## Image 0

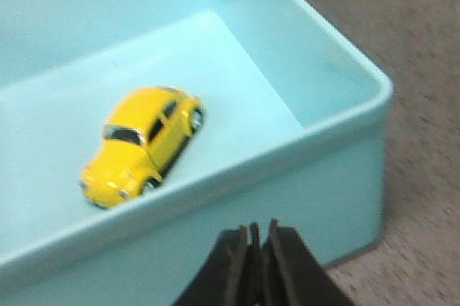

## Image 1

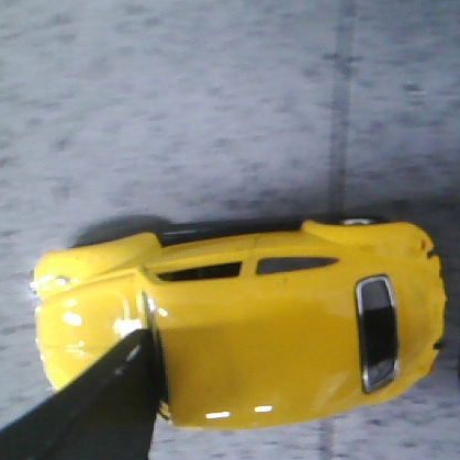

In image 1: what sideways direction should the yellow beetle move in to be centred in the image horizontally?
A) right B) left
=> B) left
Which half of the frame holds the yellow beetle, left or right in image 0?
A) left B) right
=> A) left
